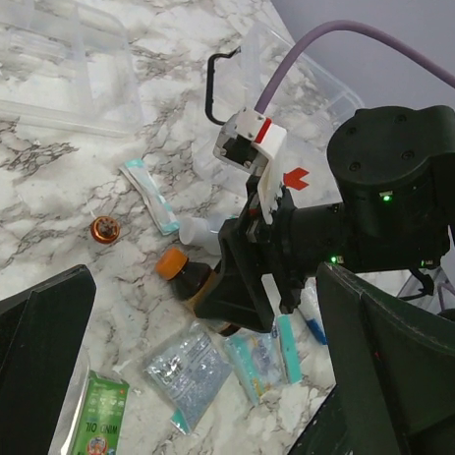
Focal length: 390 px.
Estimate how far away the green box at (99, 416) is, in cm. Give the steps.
True size ~ 3.1 cm
Endpoints: (80, 412), (120, 422)
Size in pixels = sqrt((120 - 80)**2 + (422 - 412)**2) = 41 px
Depth = focal length * true size / size in pixels = 390 * 3.1 / 41 = 29.5 cm
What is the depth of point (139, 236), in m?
0.38
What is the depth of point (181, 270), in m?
0.36
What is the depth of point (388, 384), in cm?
8.8
